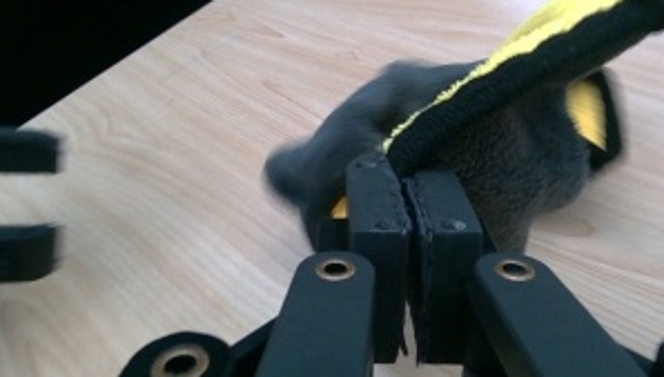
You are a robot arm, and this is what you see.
Let me know how far beyond the spot at pixel (x=442, y=248) the spot at pixel (x=79, y=181) sits along the viewing direction. Give it in centimeters.
28.3
Let me know how far beyond the spot at pixel (x=391, y=208) the spot at pixel (x=293, y=63) sits along the viewing direction. Give it in centimeters.
31.0
Let me know how far beyond the spot at pixel (x=368, y=184) the spot at pixel (x=629, y=177) sits along the viewing direction. Give it in centimeters.
15.7
Where along the depth axis is the spot at pixel (x=299, y=317), counting from the camera? Give it in centimeters.
6.2
How long would a straight line from the spot at pixel (x=442, y=248) to the spot at pixel (x=79, y=181) be? Give it in centimeters.
34.7
I need the actual distance from the spot at pixel (x=391, y=208) to the spot at pixel (x=293, y=63), not the on-screen one. Give it in centimeters.
33.0
How far apart, point to point, are the spot at pixel (x=299, y=317) and the spot at pixel (x=368, y=184)? Give it in centimeters.
3.8
